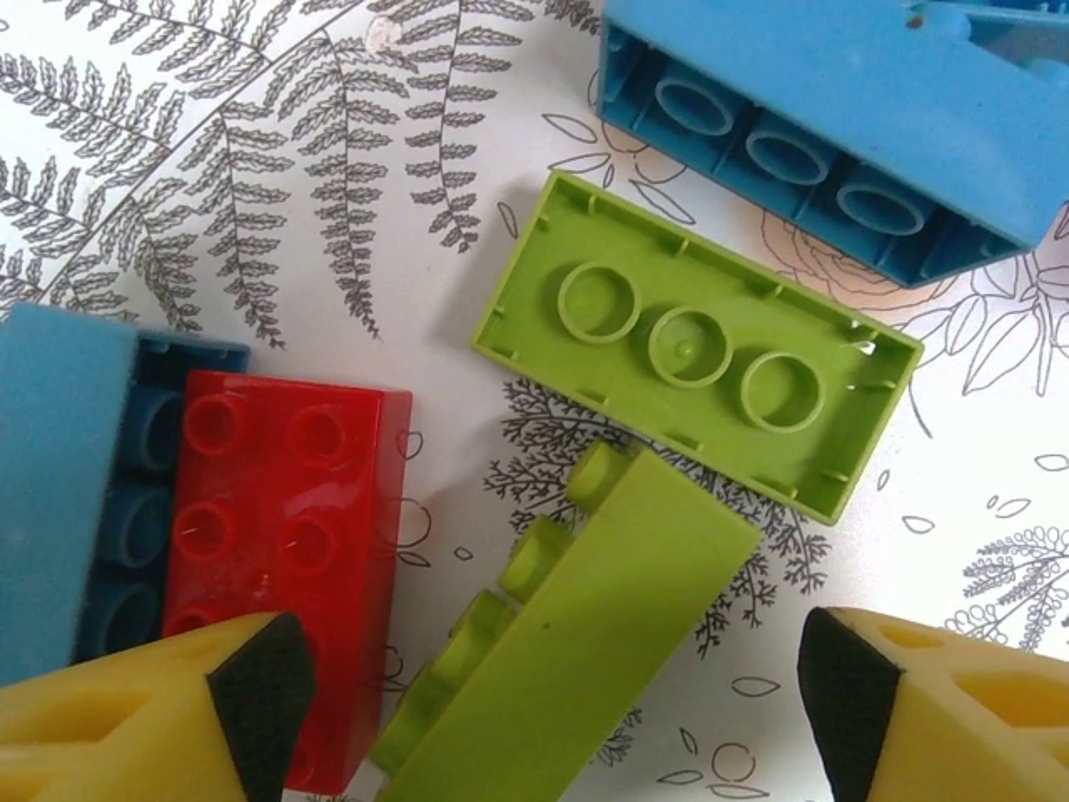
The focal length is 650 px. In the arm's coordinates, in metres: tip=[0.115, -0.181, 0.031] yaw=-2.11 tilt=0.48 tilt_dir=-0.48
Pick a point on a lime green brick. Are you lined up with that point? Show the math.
Lime green brick: pixel (568, 654)
Spot straight below the gripper: (552, 640)
Offset right in the picture ~ 0.002 m
Offset up in the picture ~ -0.001 m
Picture right, in the arm's axes = (cos(yaw), sin(yaw)) = (cos(-2.11), sin(-2.11)) = (-0.513, -0.858)
Picture up, in the arm's axes = (-sin(yaw), cos(yaw)) = (0.858, -0.513)
Move = offset right * picture right + offset up * picture up = 0.002 * (-0.513, -0.858) + (-0.001) * (0.858, -0.513) = (-0.002, -0.001) m
New position = tip + move = (0.115, -0.181) + (-0.002, -0.001) = (0.113, -0.182) m
Distance to move = sqrt((-0.002)**2 + (-0.001)**2) = 0.002 m
Lined up (within 0.02 m)? 0.002 < 0.02, so yes
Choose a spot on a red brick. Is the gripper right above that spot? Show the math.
Red brick: pixel (276, 520)
Spot straight below the gripper: (552, 640)
Offset right in the picture ~ -0.042 m
Offset up in the picture ~ 0.017 m
Picture right, in the arm's axes = (cos(yaw), sin(yaw)) = (cos(-2.11), sin(-2.11)) = (-0.513, -0.858)
Picture up, in the arm's axes = (-sin(yaw), cos(yaw)) = (0.858, -0.513)
Move = offset right * picture right + offset up * picture up = -0.042 * (-0.513, -0.858) + 0.017 * (0.858, -0.513) = (0.036, 0.027) m
New position = tip + move = (0.115, -0.181) + (0.036, 0.027) = (0.151, -0.154) m
Distance to move = sqrt(0.036**2 + 0.027**2) = 0.045 m
Lined up (within 0.02 m)? 0.045 >= 0.02, so no
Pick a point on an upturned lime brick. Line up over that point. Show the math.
Upturned lime brick: pixel (702, 343)
Spot straight below the gripper: (552, 640)
Offset right in the picture ~ 0.024 m
Offset up in the picture ~ 0.044 m
Picture right, in the arm's axes = (cos(yaw), sin(yaw)) = (cos(-2.11), sin(-2.11)) = (-0.513, -0.858)
Picture up, in the arm's axes = (-sin(yaw), cos(yaw)) = (0.858, -0.513)
Move = offset right * picture right + offset up * picture up = 0.024 * (-0.513, -0.858) + 0.044 * (0.858, -0.513) = (0.025, -0.043) m
New position = tip + move = (0.115, -0.181) + (0.025, -0.043) = (0.140, -0.224) m
Distance to move = sqrt(0.025**2 + (-0.043)**2) = 0.050 m
Lined up to begin with (within 0.02 m)? 0.050 >= 0.02, so no
